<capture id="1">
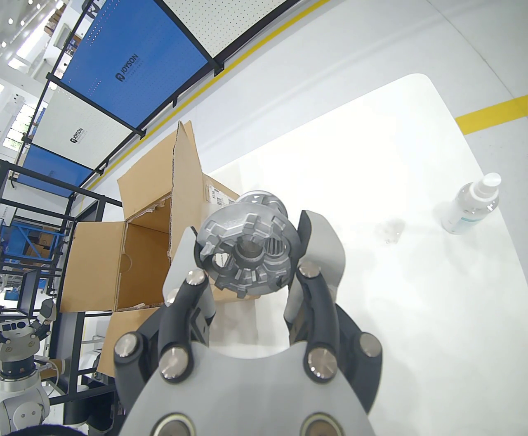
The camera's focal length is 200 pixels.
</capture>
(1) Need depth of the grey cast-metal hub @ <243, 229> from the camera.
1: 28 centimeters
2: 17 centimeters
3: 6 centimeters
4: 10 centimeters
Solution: 4
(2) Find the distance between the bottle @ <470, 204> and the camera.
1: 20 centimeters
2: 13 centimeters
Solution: 1
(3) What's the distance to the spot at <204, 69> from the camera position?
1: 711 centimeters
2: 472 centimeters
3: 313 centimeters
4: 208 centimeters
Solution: 4
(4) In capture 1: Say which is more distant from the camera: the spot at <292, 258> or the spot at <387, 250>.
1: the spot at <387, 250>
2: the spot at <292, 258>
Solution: 1
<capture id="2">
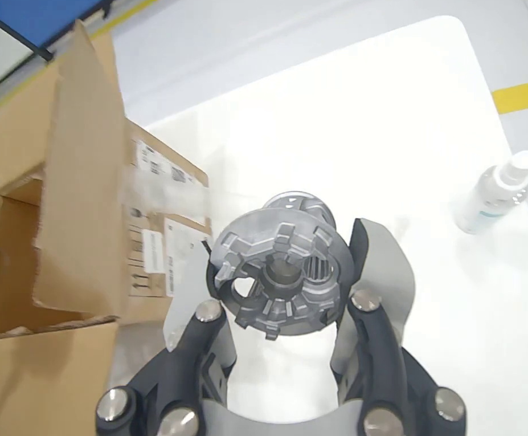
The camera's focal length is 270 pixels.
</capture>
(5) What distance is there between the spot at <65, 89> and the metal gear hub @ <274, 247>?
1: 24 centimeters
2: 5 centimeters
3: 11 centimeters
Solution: 1
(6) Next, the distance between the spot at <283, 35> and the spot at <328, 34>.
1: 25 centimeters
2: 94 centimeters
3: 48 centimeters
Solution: 1
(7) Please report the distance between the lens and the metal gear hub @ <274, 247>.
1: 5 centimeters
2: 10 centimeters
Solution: 2
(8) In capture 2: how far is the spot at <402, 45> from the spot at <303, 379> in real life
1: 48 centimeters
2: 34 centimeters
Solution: 1
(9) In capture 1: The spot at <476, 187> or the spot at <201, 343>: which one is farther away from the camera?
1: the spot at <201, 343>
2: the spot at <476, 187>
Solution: 2
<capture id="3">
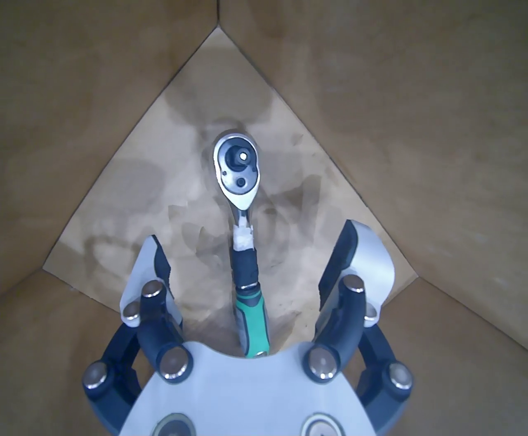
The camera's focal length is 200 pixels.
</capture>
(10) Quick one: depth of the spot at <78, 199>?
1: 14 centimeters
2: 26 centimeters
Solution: 1
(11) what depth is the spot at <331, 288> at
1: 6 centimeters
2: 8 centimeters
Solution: 2
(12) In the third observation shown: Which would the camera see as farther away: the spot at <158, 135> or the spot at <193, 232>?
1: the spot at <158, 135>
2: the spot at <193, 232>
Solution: 2
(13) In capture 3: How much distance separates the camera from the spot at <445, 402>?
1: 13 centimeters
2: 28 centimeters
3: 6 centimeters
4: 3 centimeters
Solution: 1
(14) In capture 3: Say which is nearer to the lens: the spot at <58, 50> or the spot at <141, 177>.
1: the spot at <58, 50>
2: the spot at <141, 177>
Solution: 1
